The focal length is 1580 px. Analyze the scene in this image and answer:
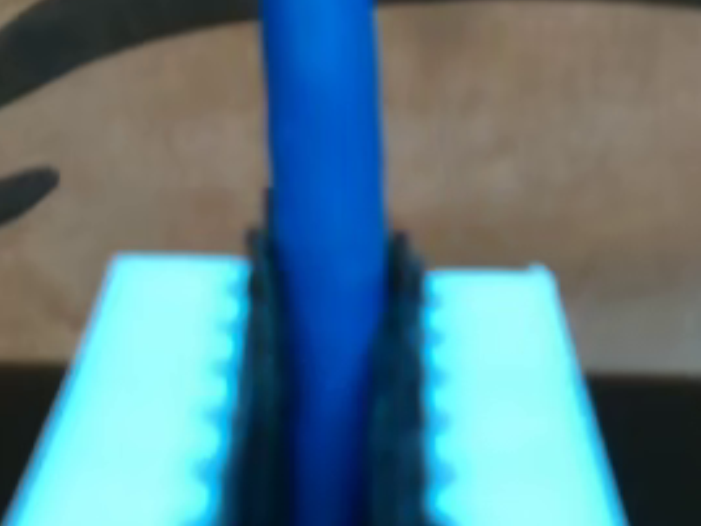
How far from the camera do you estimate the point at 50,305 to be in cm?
35.7

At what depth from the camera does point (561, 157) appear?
32.3 centimetres

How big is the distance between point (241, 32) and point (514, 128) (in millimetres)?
58

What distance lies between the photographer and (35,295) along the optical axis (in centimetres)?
35.6

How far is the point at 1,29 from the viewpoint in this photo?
1.052ft

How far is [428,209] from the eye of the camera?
33.0 cm

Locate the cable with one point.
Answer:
(306, 79)

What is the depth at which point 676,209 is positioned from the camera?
0.33 meters

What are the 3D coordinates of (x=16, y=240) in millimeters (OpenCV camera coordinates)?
(-73, -5, 348)

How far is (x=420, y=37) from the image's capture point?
310 mm

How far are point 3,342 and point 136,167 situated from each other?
0.06 metres

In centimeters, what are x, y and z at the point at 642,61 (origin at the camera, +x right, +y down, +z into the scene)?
(5.7, -3.9, 30.9)

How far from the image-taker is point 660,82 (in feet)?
1.02
